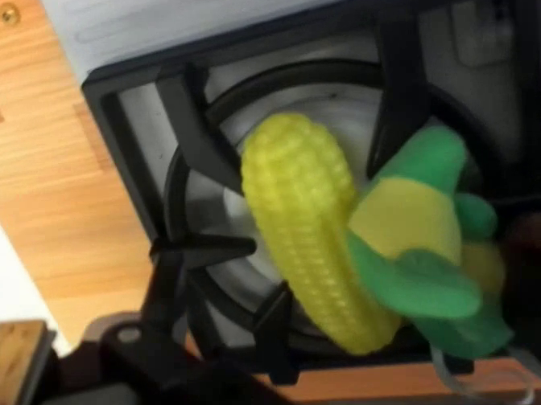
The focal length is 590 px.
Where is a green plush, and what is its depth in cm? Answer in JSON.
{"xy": [428, 265], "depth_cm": 14.1}
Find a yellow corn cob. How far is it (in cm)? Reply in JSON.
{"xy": [295, 173], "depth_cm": 17.1}
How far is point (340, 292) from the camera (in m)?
0.189
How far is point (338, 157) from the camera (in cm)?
17.8
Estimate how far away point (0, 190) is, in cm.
26.1
